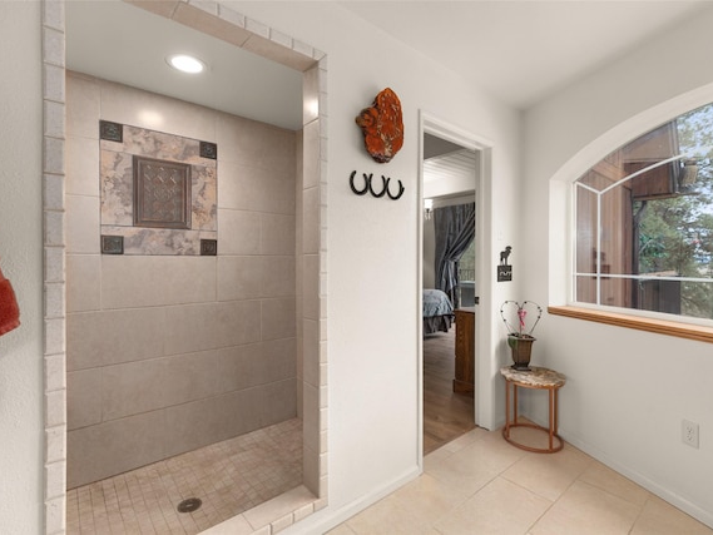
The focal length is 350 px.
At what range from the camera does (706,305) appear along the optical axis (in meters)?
1.82

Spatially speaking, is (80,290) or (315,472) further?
(80,290)

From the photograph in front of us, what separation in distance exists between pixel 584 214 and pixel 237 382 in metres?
2.84

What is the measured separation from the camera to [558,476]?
2.01m

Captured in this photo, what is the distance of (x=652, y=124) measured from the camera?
2025 millimetres

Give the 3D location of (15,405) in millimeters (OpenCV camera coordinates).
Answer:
(-991, 401, 1042)

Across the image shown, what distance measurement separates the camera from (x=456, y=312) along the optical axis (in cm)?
338

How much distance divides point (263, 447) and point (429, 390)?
5.50ft

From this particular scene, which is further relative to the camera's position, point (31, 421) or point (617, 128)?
point (617, 128)

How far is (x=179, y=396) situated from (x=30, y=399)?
4.68 feet

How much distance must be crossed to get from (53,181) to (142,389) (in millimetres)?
1618

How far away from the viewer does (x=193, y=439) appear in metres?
2.43

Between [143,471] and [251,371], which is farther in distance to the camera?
[251,371]

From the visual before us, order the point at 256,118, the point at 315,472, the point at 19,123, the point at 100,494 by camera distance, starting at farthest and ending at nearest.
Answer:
the point at 256,118
the point at 100,494
the point at 315,472
the point at 19,123

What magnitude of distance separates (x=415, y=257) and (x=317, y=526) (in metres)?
1.42

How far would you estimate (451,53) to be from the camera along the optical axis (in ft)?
6.58

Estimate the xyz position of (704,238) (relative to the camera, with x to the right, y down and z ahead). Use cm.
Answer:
(188, -16, 184)

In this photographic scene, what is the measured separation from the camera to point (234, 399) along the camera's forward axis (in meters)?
2.62

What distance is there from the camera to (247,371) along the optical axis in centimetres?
268

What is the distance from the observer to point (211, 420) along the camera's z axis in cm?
251

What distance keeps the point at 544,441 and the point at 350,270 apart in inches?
76.2

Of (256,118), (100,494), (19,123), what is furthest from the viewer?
(256,118)

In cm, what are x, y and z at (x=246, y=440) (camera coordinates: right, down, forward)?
(-80, 127, 258)
